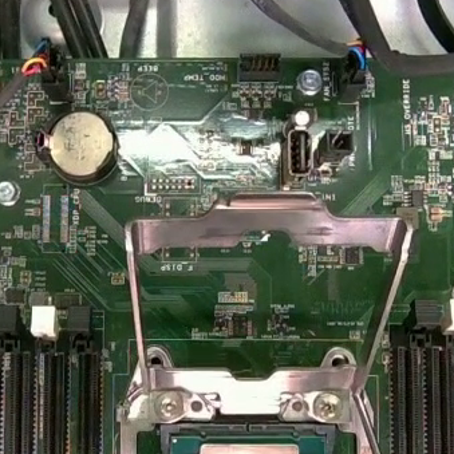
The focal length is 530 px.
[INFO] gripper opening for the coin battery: 24 millimeters
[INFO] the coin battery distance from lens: 161 millimeters
